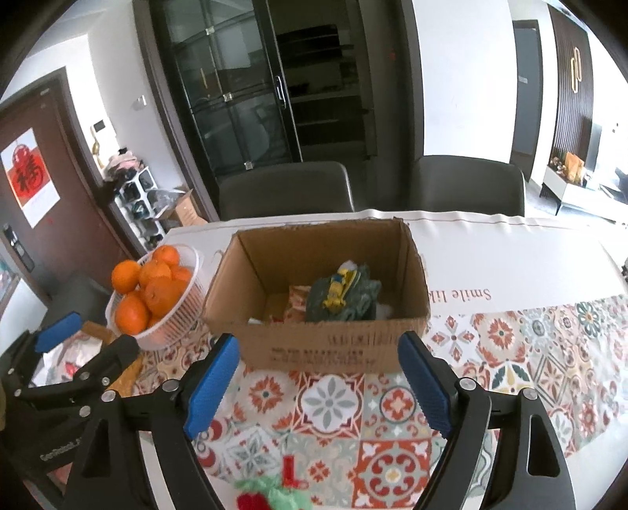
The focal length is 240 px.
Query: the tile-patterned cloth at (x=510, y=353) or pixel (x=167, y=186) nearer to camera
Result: Should be the tile-patterned cloth at (x=510, y=353).
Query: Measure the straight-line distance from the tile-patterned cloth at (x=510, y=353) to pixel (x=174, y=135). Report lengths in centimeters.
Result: Best guess: 188.0 cm.
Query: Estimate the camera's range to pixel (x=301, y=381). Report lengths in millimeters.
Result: Somewhere near 322 mm.
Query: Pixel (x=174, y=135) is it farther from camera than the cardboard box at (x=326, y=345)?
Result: yes
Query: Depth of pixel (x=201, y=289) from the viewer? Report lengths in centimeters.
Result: I'd estimate 44.1 cm.
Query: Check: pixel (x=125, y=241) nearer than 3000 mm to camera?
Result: yes
